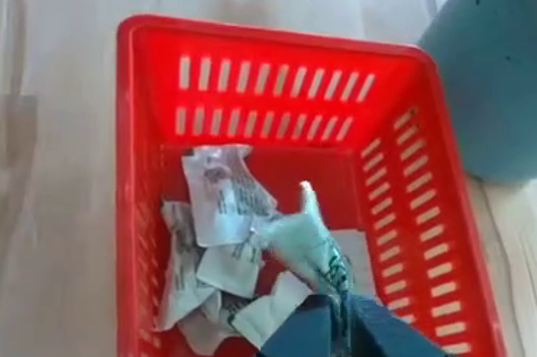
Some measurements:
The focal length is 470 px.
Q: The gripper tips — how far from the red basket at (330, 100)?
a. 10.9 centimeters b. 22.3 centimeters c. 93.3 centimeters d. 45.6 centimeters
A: a.
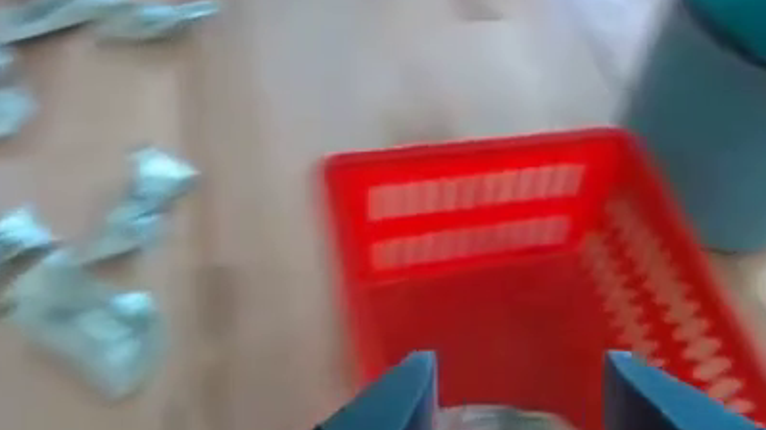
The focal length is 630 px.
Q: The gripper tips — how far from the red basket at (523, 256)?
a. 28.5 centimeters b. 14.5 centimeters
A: b.
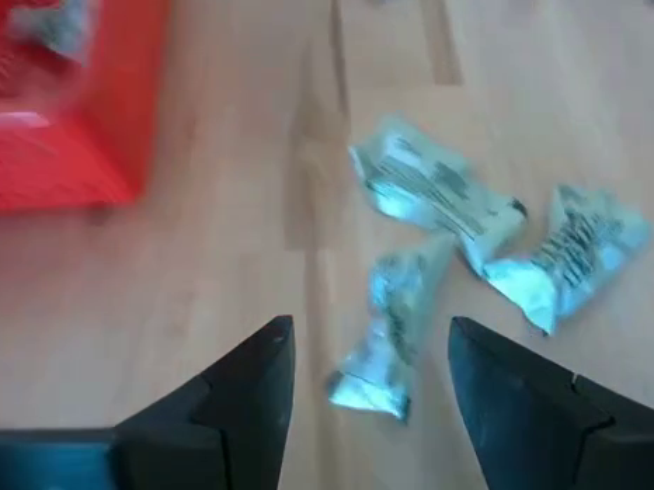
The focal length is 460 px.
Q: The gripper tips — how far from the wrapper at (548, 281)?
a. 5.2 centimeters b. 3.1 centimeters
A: a.
